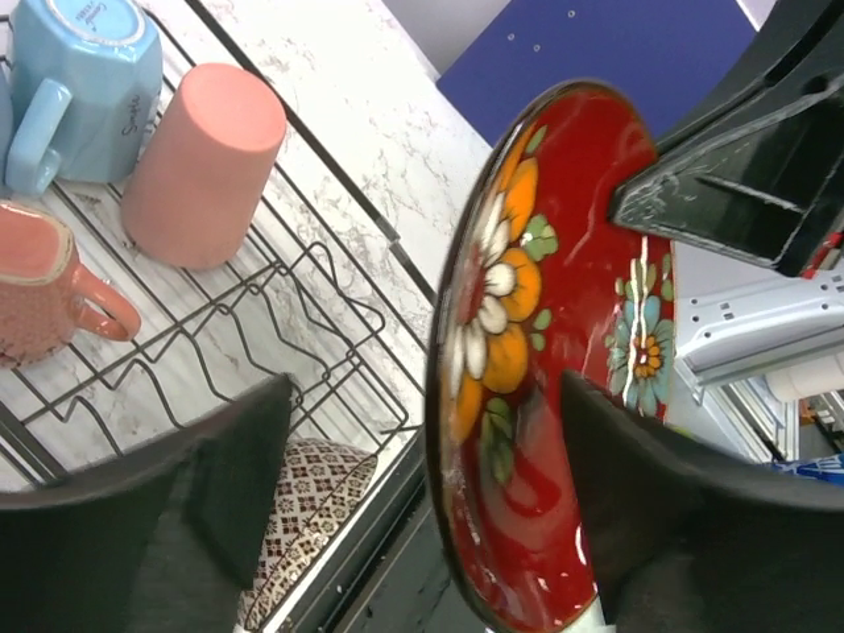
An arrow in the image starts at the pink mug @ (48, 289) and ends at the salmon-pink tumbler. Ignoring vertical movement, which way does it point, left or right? Right
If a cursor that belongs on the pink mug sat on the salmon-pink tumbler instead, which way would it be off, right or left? Right
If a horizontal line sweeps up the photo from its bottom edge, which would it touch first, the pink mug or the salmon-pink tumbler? The pink mug
